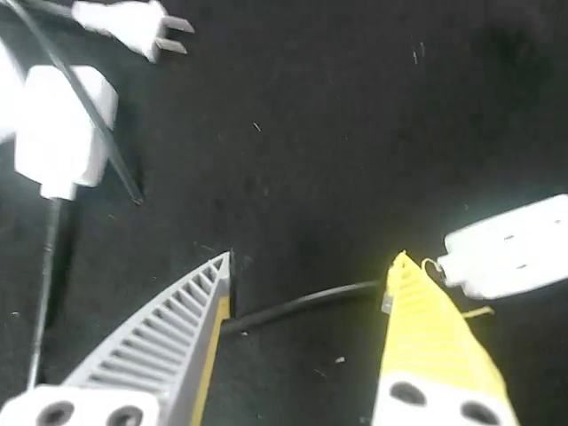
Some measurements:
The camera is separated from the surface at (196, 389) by 3.4 inches.
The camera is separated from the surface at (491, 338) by 6.4 inches.
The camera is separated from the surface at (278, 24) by 8.0 inches.
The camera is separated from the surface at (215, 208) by 6.9 inches.
